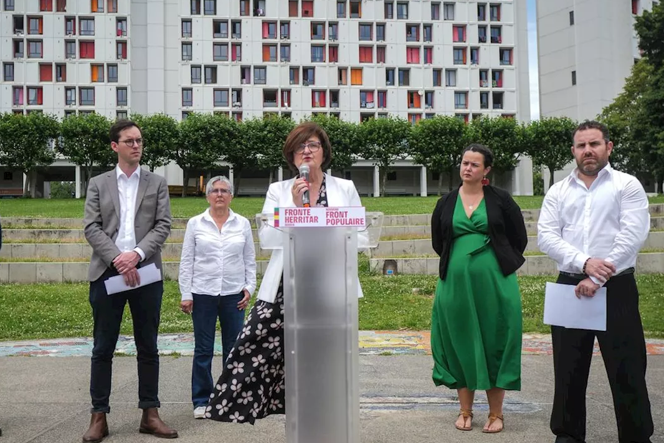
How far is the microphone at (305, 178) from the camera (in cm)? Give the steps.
Edges: (304, 164), (304, 206)
Real span across the view ≈ 25.6 cm
Apparent span = 206 − 164 = 42 px
Focal length ≈ 700 px
Distance from the camera = focal length × real span ÷ apparent span = 700 × 25.6 ÷ 42 = 426.7 cm
